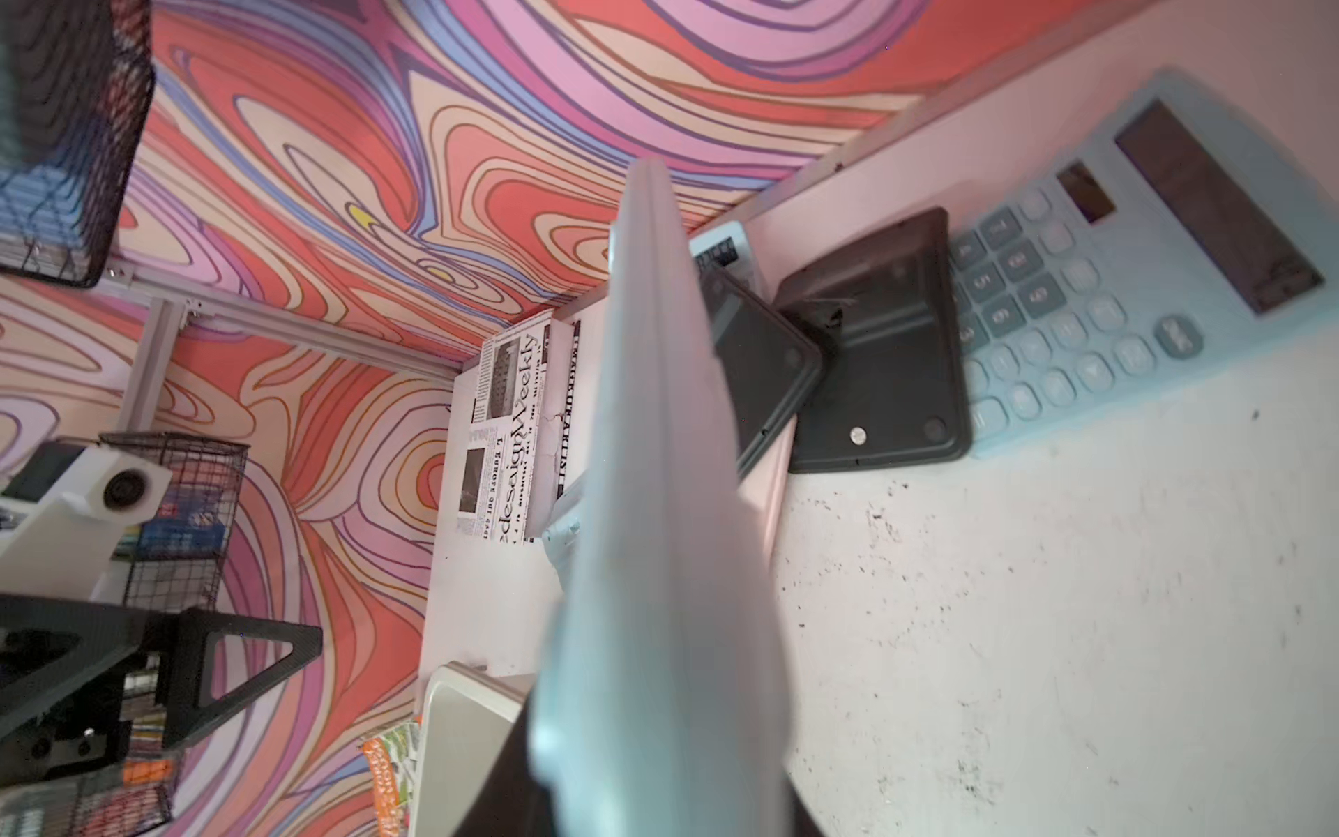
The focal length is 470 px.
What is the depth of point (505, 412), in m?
0.584
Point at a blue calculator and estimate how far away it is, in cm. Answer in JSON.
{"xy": [1160, 257], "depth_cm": 20.5}
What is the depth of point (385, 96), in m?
0.369
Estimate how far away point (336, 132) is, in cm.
40.3
